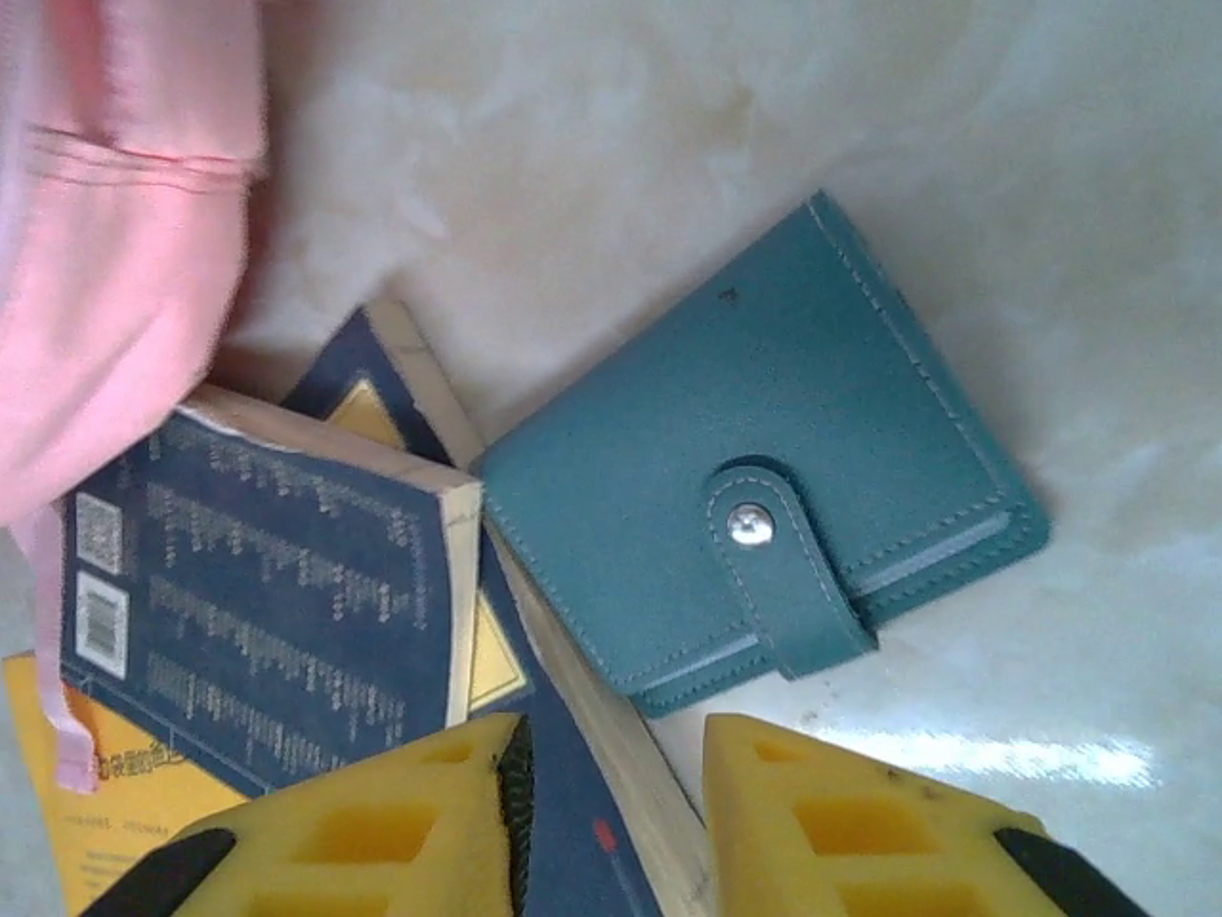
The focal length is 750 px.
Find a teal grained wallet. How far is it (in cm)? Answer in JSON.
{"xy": [774, 476], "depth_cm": 14.9}
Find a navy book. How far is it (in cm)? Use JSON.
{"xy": [273, 568], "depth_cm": 21.9}
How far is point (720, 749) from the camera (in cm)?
8.0
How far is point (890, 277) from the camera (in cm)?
15.0
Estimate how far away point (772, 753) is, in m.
0.080
